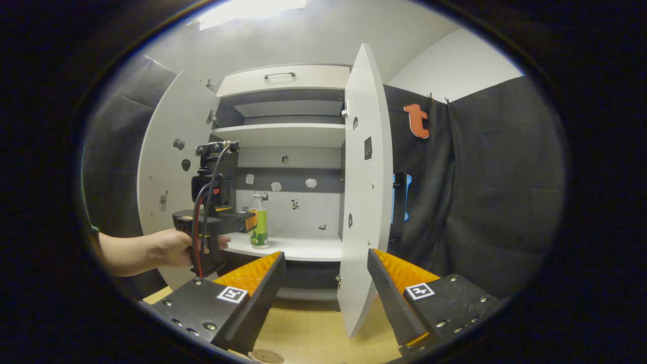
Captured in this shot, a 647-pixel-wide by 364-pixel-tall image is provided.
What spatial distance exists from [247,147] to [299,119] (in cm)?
29.5

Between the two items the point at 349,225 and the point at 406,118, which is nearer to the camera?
the point at 349,225

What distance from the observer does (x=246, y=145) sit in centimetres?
66.5

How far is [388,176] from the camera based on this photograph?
19.7 cm

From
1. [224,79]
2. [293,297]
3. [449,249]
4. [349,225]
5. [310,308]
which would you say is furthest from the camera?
[449,249]

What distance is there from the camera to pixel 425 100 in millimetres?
846

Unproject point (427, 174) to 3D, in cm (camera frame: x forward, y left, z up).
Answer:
(84.5, -63.1, 8.2)

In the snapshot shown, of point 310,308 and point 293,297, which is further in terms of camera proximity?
point 293,297

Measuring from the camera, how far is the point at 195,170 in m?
0.368

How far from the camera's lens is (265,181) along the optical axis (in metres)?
0.721

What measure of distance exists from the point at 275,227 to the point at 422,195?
0.846 meters

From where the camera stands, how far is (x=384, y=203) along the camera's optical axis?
196 millimetres

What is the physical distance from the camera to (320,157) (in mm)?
740

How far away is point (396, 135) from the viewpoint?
82.0cm

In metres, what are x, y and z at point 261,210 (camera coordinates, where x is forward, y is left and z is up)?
(0.489, 0.203, -0.088)

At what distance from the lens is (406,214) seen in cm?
83.9

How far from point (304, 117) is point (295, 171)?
302 mm

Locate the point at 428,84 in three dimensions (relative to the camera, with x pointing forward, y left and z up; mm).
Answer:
(1038, -1023, 1134)

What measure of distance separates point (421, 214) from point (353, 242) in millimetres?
741

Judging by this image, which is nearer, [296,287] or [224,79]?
[224,79]

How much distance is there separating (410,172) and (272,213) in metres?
0.782

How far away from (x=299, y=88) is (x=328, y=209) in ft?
1.909

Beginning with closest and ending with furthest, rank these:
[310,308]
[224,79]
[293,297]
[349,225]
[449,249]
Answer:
1. [349,225]
2. [224,79]
3. [310,308]
4. [293,297]
5. [449,249]
